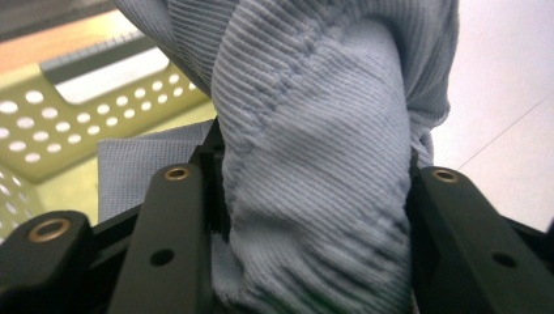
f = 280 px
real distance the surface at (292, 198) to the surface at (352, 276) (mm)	23
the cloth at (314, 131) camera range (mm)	67
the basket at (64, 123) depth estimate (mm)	219
